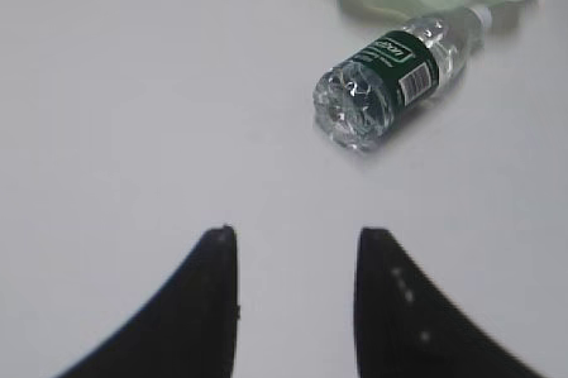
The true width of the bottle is 6 cm.
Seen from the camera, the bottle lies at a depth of 43 cm.
